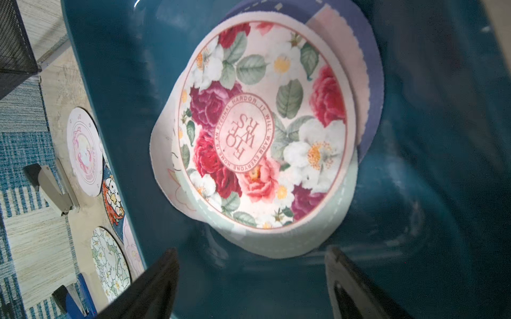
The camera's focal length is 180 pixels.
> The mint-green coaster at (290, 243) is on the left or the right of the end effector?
right
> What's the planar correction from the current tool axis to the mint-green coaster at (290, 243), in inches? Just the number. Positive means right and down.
1.4, 2.1
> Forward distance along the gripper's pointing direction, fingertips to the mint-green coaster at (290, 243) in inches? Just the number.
2.2
